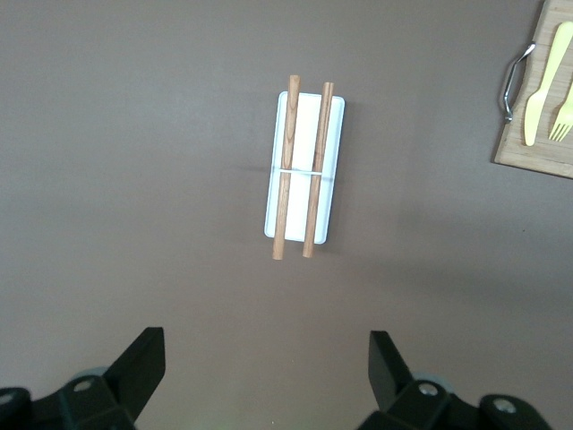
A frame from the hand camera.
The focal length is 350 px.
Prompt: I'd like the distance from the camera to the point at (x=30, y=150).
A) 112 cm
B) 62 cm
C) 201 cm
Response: B) 62 cm

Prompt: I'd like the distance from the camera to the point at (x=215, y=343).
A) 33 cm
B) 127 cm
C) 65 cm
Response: C) 65 cm

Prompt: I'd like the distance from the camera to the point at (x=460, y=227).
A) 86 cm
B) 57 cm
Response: B) 57 cm

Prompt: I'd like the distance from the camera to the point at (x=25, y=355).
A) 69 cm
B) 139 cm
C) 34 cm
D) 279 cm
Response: A) 69 cm

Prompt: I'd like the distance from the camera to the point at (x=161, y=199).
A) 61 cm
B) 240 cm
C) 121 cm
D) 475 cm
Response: A) 61 cm

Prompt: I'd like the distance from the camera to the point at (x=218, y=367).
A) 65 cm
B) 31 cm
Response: A) 65 cm

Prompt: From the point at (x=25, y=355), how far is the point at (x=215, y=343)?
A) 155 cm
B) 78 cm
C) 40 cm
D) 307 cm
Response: C) 40 cm

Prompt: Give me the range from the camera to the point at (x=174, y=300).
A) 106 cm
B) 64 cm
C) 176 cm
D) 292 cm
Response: B) 64 cm

